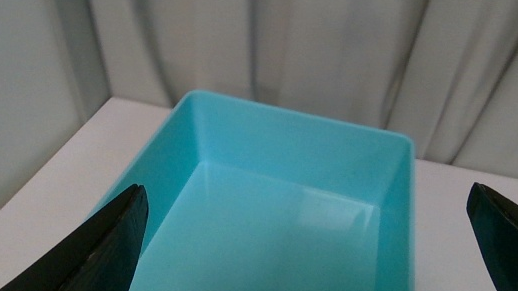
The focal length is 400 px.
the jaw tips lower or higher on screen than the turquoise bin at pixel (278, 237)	higher
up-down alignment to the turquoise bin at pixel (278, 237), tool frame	10.0 inches down
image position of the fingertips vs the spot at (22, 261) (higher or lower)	higher
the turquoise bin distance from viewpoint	16.1 inches
